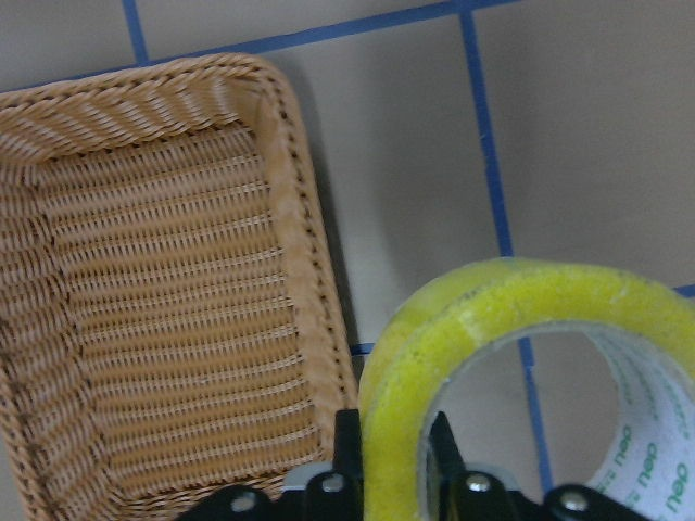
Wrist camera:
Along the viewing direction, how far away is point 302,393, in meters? Around 0.397 m.
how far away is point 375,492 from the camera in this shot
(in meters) I'd say 0.111 m.
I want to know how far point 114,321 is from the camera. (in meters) It's 0.387 m away.
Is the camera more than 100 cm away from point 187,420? nope
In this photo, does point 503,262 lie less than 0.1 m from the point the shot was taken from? nope
